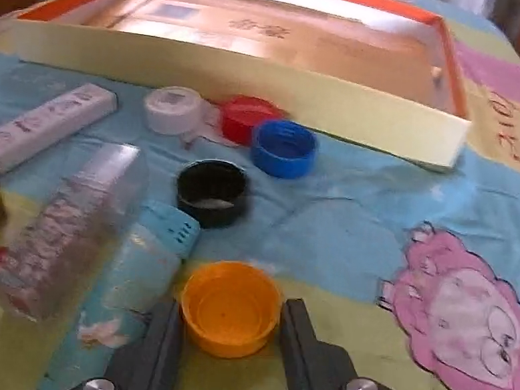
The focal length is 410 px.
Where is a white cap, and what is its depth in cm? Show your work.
Pixel: (173, 108)
Endpoints: (145, 110), (202, 110)
Span in pixels = 202 - 145 = 57 px
Physical span ≈ 2.9 cm
Distance from the camera = focal length * physical span / span in pixels = 410 * 2.9 / 57 = 20.9 cm
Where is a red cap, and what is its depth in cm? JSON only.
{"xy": [243, 112], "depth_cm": 20.0}
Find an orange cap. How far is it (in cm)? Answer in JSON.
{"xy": [232, 302], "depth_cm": 12.6}
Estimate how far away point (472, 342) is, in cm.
12.6
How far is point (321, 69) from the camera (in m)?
0.264
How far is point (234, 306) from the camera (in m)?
0.125
